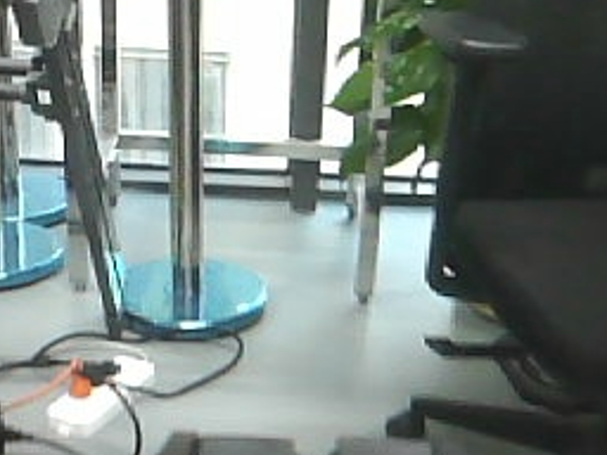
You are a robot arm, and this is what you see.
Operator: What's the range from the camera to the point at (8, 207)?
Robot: 238 cm.
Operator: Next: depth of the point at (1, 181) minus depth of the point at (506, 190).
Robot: 72 cm.
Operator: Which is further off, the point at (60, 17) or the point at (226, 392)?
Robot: The point at (226, 392).
